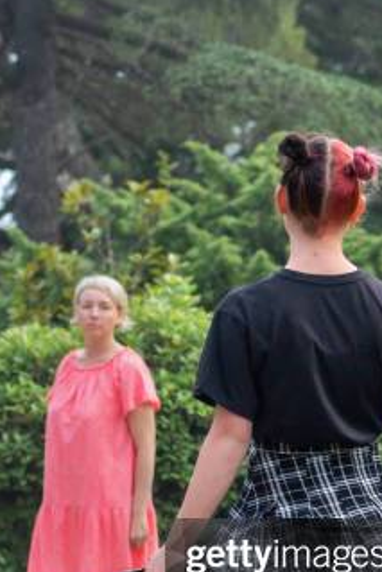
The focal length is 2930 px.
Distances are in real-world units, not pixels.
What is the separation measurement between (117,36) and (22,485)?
16.4 meters

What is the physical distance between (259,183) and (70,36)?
31.4ft

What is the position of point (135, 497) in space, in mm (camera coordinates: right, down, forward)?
(-223, 847, 11725)

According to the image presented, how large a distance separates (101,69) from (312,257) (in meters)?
25.0

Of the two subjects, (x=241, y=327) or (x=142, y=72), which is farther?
(x=142, y=72)

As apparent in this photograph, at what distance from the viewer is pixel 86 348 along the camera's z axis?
12.0 m

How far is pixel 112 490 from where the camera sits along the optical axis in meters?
11.7

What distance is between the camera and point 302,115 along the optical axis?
2719 cm

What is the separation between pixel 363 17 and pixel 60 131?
432cm

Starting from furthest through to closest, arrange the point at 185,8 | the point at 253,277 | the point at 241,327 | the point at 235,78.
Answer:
the point at 185,8 → the point at 235,78 → the point at 253,277 → the point at 241,327

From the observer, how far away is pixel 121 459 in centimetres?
1178

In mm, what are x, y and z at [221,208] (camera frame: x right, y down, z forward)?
(233, -589, 22436)

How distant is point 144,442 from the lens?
11.7 m

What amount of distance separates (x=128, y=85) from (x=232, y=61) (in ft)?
10.3

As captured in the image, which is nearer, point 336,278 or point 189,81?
point 336,278

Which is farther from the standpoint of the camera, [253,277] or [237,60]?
[237,60]

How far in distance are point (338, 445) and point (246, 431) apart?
0.22 m

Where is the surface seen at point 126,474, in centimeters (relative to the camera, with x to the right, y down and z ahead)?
(-26, 76, 1179)

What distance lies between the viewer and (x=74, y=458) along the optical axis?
11773mm

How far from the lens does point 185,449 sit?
13.9 meters

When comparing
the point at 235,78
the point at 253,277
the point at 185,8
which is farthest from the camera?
the point at 185,8

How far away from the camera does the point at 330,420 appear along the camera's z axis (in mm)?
6275

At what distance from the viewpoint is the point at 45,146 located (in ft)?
98.7
